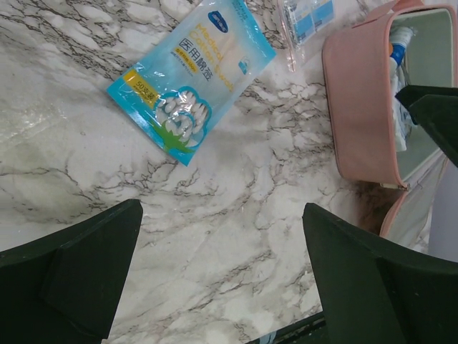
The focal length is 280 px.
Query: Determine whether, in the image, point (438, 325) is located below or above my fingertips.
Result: In the image, point (438, 325) is below the fingertips.
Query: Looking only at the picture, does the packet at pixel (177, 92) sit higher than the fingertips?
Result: Yes.
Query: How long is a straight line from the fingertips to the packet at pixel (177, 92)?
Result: The packet at pixel (177, 92) is 14.3 cm away.
